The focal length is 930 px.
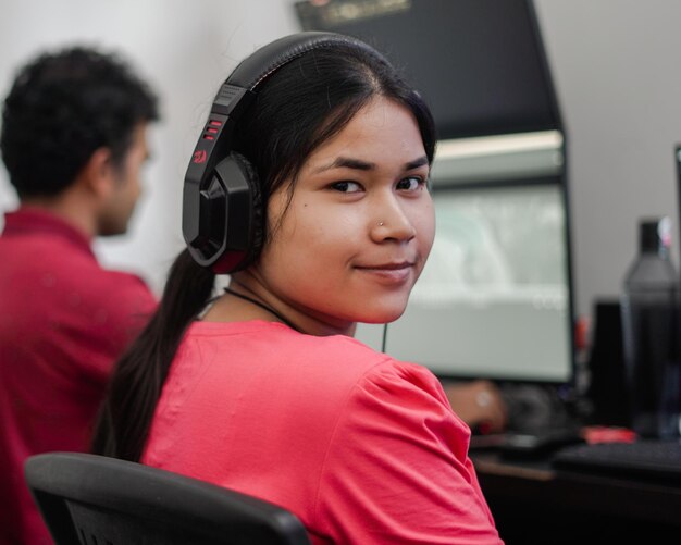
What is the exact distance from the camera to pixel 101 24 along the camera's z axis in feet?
9.19

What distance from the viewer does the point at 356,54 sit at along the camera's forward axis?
2.99 ft

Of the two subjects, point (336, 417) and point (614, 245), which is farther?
point (614, 245)

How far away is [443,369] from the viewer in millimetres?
1750

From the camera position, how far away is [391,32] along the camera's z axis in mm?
1720

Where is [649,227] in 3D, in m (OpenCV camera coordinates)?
(0.50, -0.07, 1.51)

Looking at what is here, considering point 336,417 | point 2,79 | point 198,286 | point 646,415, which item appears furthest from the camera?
point 2,79

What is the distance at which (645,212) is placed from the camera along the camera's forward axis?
1765mm

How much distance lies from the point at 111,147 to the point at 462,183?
686 mm

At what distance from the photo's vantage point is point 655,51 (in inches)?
67.7

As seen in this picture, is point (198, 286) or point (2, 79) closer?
point (198, 286)

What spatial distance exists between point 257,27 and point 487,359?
1.13 meters

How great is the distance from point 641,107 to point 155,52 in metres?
1.48

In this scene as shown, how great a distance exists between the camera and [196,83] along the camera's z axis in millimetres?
2576

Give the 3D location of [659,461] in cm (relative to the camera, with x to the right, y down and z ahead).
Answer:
(40, 24, 117)

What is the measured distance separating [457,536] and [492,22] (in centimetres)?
110

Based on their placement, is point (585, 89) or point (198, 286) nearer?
point (198, 286)

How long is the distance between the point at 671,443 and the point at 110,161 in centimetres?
114

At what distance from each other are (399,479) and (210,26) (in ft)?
6.63

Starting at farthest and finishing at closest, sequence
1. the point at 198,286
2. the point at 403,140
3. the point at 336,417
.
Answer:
1. the point at 198,286
2. the point at 403,140
3. the point at 336,417

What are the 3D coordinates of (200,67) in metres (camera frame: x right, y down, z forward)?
(-0.38, -0.56, 2.55)

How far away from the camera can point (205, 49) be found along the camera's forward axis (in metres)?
2.54

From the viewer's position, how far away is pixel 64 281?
5.13 ft
